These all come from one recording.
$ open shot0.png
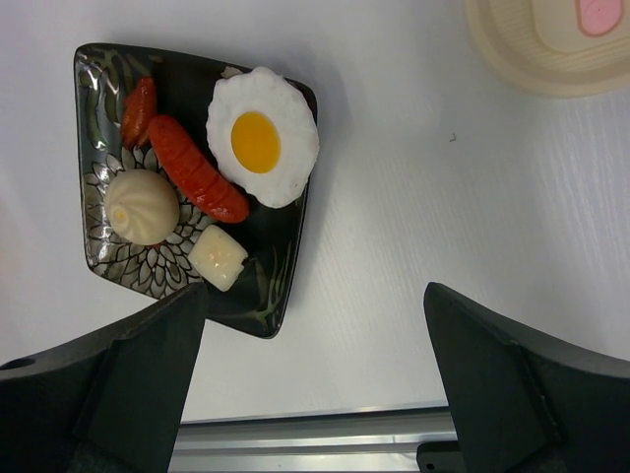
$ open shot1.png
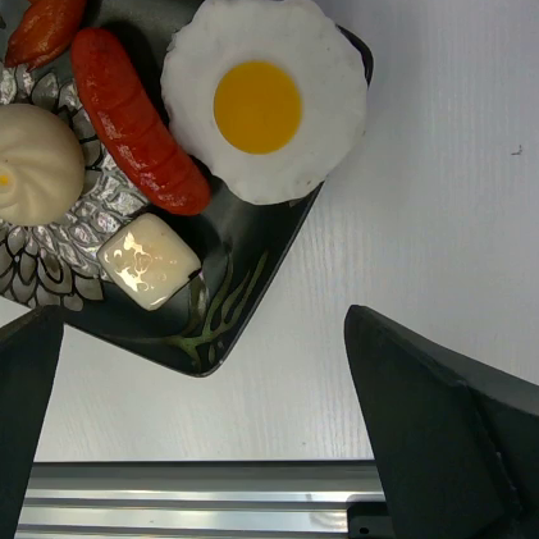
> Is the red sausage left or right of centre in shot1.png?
left
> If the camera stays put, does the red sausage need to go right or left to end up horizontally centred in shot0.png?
right
